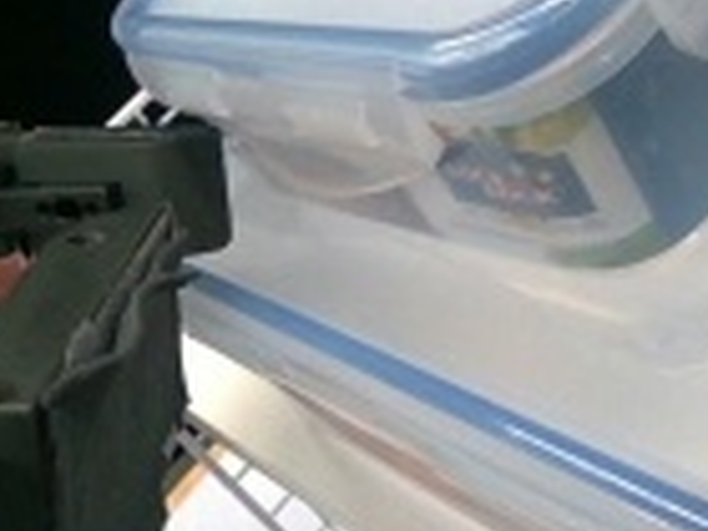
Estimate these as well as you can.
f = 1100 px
Check which of point column 346, row 316 and point column 22, row 27 is farther from the camera.
Point column 22, row 27.
Kindly provide the distance between point column 649, row 2 and point column 346, row 316. I need it in cm.
7.8 centimeters.
Compute the norm of the vector from point column 265, row 169 to point column 311, row 118. I need it in cm.
5.8 centimeters.
Quick one: point column 265, row 169 or point column 311, row 366, which is farther out from the camera?
Point column 265, row 169.
